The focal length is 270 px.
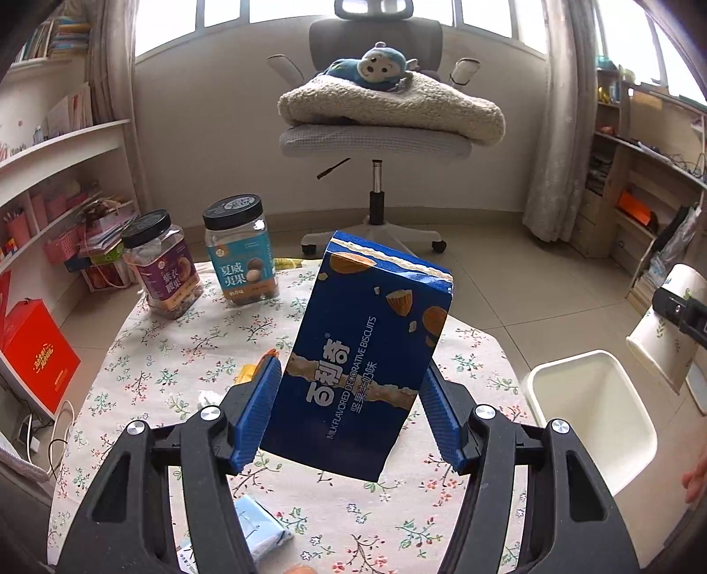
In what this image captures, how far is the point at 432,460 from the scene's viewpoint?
0.729 ft

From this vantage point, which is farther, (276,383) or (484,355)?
(484,355)

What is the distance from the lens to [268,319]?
394 millimetres

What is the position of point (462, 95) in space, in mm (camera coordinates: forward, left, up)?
(473, -268, 460)

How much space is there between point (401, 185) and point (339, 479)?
1.237 metres

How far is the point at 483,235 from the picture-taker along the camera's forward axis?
3.984ft

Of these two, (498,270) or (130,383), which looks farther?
(498,270)

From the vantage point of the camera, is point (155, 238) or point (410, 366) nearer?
point (410, 366)

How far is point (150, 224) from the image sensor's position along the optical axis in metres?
0.324

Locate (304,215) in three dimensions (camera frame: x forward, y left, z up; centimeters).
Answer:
(125.2, 20.7, 36.5)

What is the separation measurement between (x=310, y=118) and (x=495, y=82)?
3.498 ft

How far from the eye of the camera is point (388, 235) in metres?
0.886

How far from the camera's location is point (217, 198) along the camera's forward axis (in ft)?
3.744

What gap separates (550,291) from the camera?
2.806 ft

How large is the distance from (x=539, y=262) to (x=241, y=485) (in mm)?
1315

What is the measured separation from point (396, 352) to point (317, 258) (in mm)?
982

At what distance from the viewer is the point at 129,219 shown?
0.920 metres
